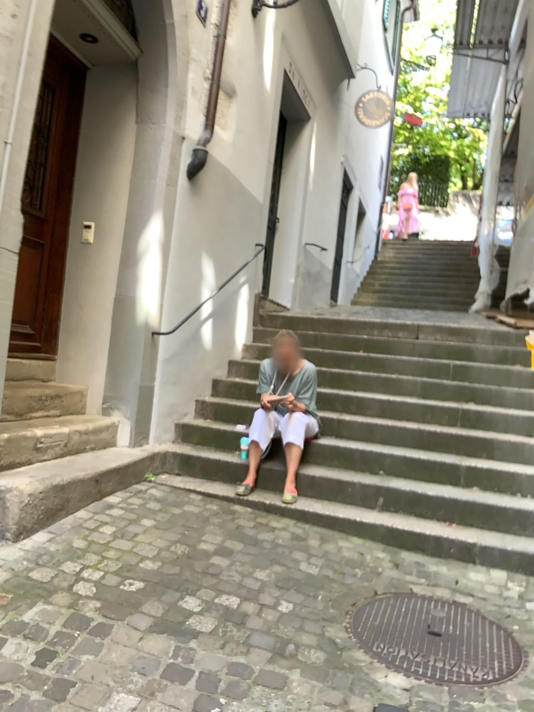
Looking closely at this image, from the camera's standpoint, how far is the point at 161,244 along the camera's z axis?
4.16 metres

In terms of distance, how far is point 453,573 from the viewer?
306 centimetres

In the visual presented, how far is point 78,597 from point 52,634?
224 mm

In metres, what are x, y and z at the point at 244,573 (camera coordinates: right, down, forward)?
(-0.11, 1.02, 2.78)

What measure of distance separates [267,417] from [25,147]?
2.15m

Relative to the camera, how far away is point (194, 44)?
14.3 ft

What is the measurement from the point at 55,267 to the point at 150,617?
9.10 feet

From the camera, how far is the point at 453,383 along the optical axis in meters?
4.96

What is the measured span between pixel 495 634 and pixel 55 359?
3217 millimetres

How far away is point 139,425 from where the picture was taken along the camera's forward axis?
168 inches

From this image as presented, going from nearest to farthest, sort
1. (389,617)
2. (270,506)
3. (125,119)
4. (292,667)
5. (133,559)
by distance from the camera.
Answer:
1. (292,667)
2. (389,617)
3. (133,559)
4. (270,506)
5. (125,119)

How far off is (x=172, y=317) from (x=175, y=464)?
3.74 ft

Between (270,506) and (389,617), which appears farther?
(270,506)

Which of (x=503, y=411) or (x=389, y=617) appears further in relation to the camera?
(x=503, y=411)

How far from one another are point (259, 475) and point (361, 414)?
990 mm

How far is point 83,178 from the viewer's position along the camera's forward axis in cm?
428

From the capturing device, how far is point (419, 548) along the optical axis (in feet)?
10.8

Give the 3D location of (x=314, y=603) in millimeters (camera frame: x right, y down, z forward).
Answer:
(201, 1087, 2605)

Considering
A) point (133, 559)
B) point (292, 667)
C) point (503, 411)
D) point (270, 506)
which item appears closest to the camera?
point (292, 667)

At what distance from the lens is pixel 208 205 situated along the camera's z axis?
15.5ft

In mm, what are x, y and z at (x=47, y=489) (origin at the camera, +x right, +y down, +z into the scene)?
(-1075, 660, 2912)

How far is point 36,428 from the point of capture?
3.36 m

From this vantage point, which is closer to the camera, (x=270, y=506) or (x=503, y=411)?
(x=270, y=506)
